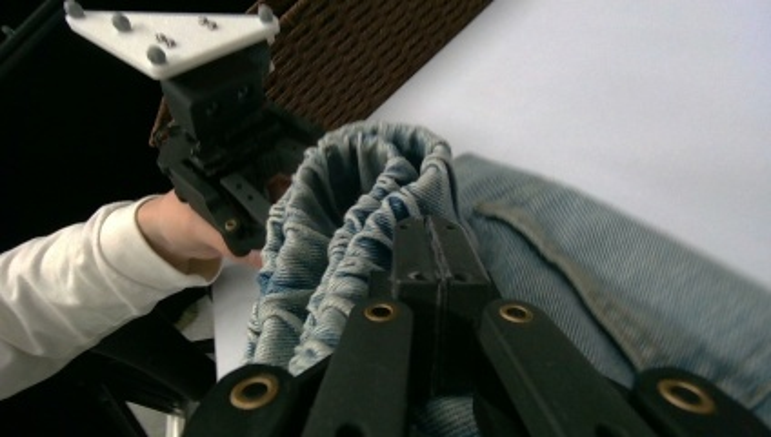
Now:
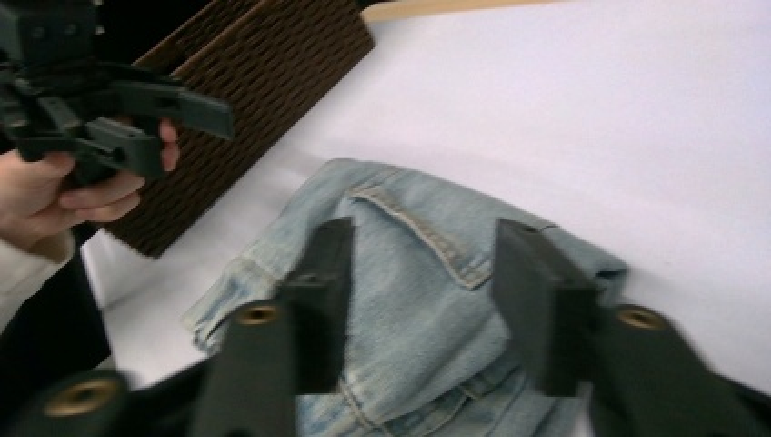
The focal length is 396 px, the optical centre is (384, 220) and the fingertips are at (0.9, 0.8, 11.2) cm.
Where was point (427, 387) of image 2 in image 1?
out of view
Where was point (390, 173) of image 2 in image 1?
[535, 191]
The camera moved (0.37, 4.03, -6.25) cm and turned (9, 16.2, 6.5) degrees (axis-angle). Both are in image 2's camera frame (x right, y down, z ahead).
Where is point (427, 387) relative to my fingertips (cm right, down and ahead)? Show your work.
Same point in image 1: out of view, so can't triangulate
Estimated depth ≈ 15.6 cm
Right of the camera = (x - centre x) · depth / focal length = (427 - 384) · 15.6 / 396 = 1.7 cm
Down from the camera = (y - centre y) · depth / focal length = (387 - 220) · 15.6 / 396 = 6.6 cm
Offset = (right, down, depth) - fingertips = (1.7, 6.6, 15.6) - (0.9, 0.8, 11.2) = (0.8, 5.8, 4.4) cm
Between the fingers? no
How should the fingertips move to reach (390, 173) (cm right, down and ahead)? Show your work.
Same point in image 1: (535, 191)
Lens distortion: small
With the camera's turn undone = (535, 191) rotated by (-9, -16.2, -6.5) degrees = (416, 244)
Disparity in y = 244 - 173 = 71 px
Pixels from centre = 244 - 220 = 24 px
Depth = (focal length · move down - pixels from centre · move ahead) / disparity = (396 · 4.03 - 24 · (-6.25)) / 71 = (1595.88 - (-150)) / 71 = 1745.88 / 71 = 24.6 cm
Right of the camera = (x - centre x) · depth / focal length = (390 - 384) · 24.6 / 396 = 0.4 cm
Down from the camera = (y - centre y) · depth / focal length = (173 - 220) · 24.6 / 396 = -2.9 cm
Offset = (right, down, depth) - fingertips = (0.4, -2.9, 24.6) - (0.9, 0.8, 11.2) = (-0.5, -3.7, 13.4) cm
Between the fingers? no
